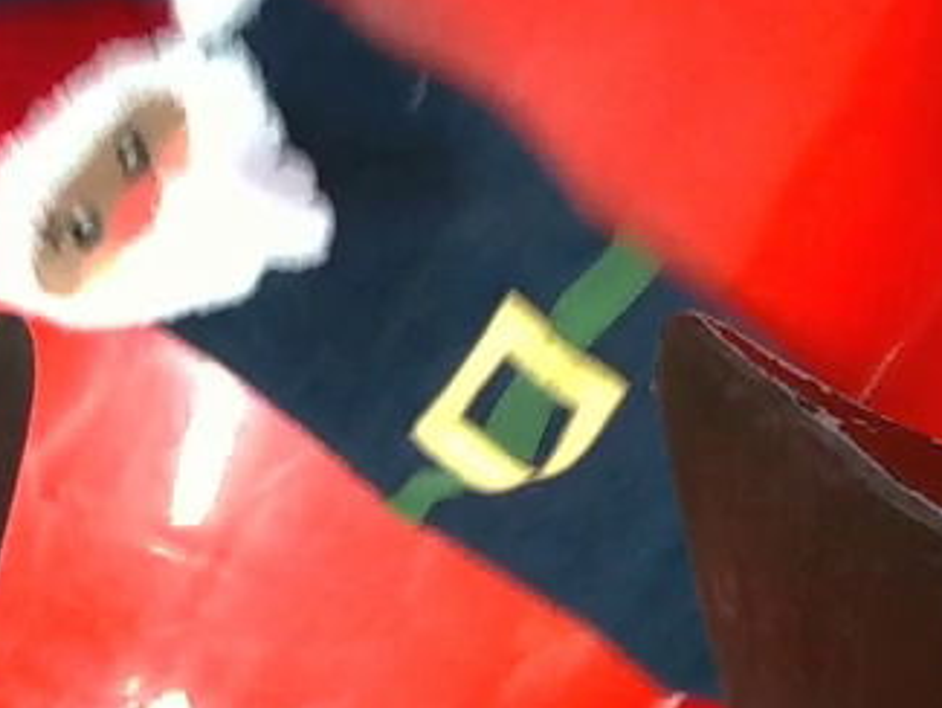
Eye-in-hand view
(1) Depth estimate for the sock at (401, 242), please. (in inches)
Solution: 8.8
